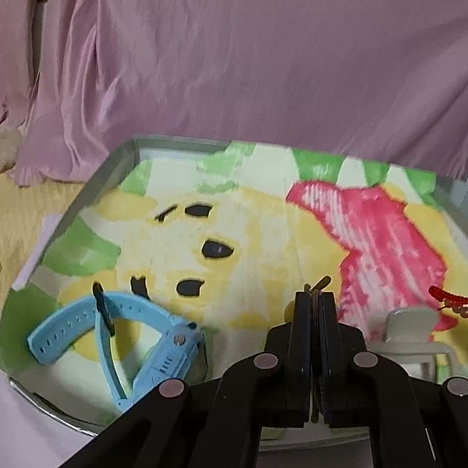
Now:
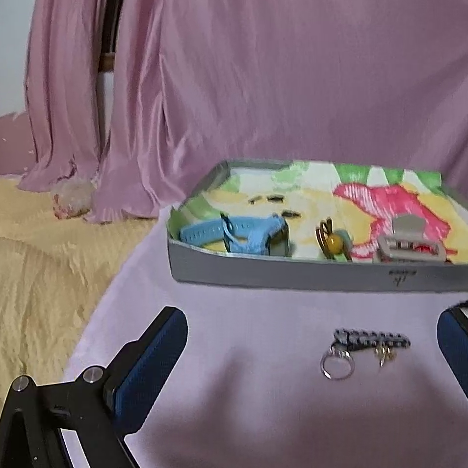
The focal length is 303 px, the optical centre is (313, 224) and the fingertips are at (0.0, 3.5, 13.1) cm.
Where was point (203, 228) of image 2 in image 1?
[68, 318]
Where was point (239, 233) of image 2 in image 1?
[121, 316]
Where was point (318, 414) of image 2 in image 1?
out of view
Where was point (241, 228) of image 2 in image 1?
[126, 310]
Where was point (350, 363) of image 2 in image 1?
out of view
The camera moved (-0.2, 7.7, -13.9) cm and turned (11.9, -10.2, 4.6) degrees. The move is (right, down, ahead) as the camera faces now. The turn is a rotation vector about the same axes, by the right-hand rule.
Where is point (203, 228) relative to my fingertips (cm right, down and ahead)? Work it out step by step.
Match in image 1: (68, 318)
Lens distortion: too large to triangulate
Depth ≈ 25.5 cm
Right of the camera ≈ -9.7 cm
Down from the camera ≈ 0.4 cm
Offset = (right, down, depth) − fingertips = (-9.7, 0.4, 25.5) − (0.0, 3.5, 13.1) = (-9.7, -3.1, 12.4) cm
Would the fingertips close on that exact spot? no
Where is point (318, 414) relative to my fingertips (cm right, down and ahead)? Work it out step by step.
Match in image 1: out of view, so can't triangulate
Depth ≈ 13.8 cm
Right of the camera ≈ 0.3 cm
Down from the camera ≈ 10.1 cm
Offset = (right, down, depth) − fingertips = (0.3, 10.1, 13.8) − (0.0, 3.5, 13.1) = (0.3, 6.6, 0.7) cm
Would the fingertips close on that exact spot? no
